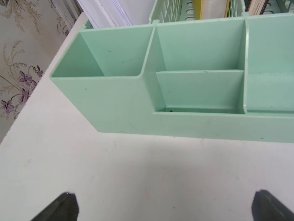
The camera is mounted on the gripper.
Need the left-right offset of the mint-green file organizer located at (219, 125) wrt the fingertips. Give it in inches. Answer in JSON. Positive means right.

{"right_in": 1.9}

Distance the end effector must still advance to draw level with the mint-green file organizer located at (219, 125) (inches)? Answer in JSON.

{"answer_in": 3.0}

